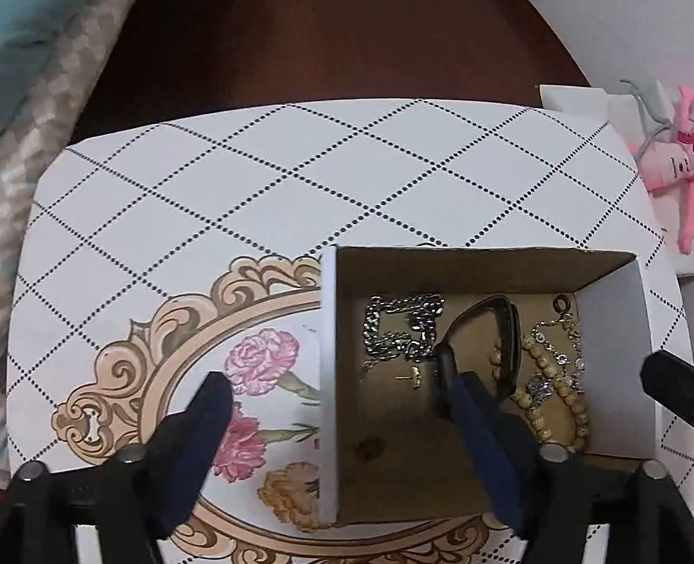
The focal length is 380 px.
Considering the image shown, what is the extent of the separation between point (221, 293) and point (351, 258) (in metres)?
0.098

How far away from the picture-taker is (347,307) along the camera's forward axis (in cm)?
22.2

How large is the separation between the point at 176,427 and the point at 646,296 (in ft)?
0.732

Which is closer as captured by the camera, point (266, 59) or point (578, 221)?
point (578, 221)

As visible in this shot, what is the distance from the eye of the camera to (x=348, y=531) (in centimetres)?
18.6

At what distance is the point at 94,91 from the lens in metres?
0.833

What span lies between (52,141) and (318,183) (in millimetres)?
307

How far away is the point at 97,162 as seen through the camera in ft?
0.824

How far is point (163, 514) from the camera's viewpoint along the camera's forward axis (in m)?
0.061

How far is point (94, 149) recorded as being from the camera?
0.255m

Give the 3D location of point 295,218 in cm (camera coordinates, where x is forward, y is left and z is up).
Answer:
(24.2, 3.3, 4.1)

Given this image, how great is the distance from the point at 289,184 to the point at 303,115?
0.063 meters

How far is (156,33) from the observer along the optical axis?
2.982 ft

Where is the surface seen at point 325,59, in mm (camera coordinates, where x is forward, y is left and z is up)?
(874, 54, 585)

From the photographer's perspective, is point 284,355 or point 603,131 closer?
point 284,355

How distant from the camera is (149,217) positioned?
0.238 meters

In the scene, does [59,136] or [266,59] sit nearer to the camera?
[59,136]

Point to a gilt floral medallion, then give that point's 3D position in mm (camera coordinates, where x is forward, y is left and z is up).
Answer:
[189, 351], at (213, 96, -42)
